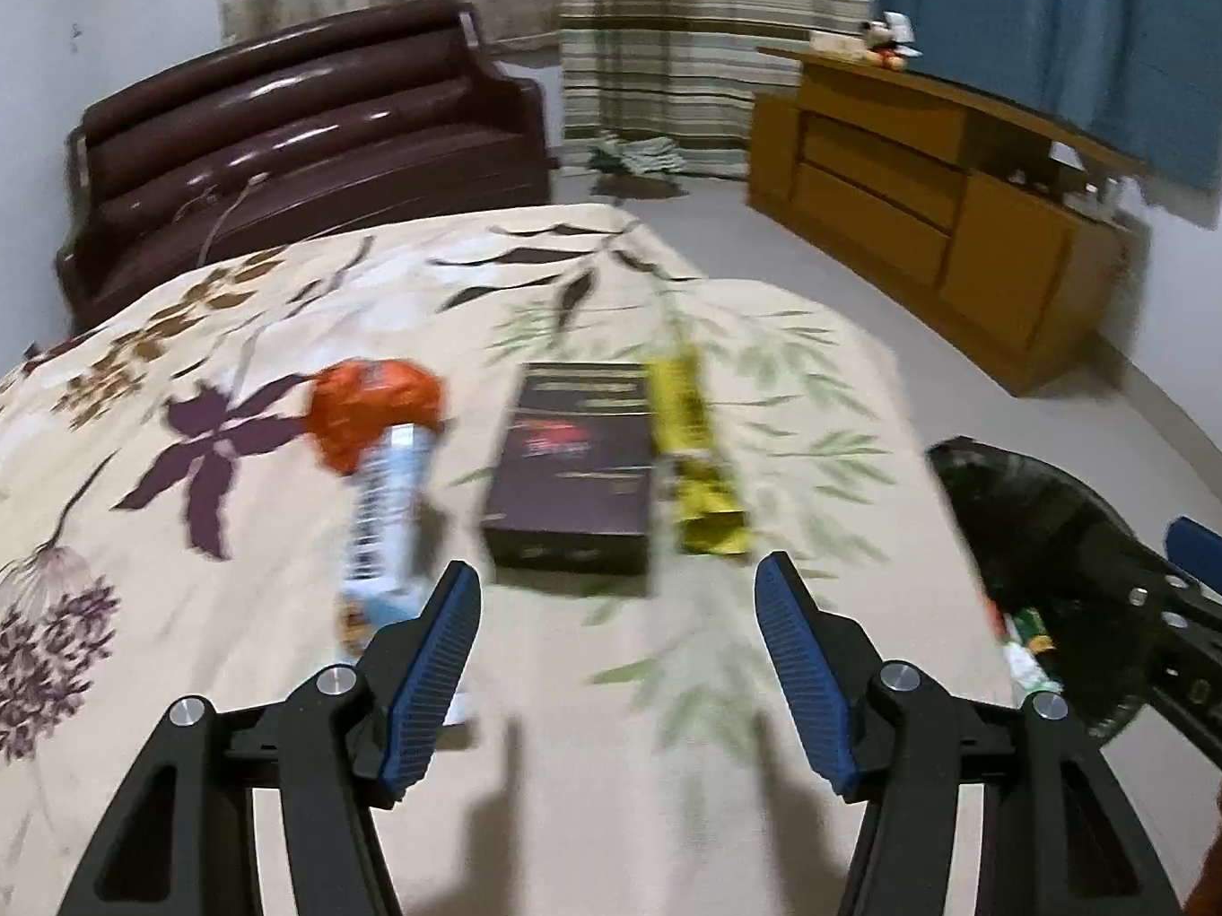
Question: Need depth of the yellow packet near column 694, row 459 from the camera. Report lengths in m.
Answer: about 0.185 meters

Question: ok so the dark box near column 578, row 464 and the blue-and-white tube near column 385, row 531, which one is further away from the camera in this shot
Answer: the dark box

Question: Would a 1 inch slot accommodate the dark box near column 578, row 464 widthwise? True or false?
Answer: false

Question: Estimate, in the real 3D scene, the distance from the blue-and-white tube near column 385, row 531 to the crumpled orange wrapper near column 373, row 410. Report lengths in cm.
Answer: about 6.2 centimeters

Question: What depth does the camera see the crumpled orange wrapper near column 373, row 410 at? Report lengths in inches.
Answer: about 7.7 inches

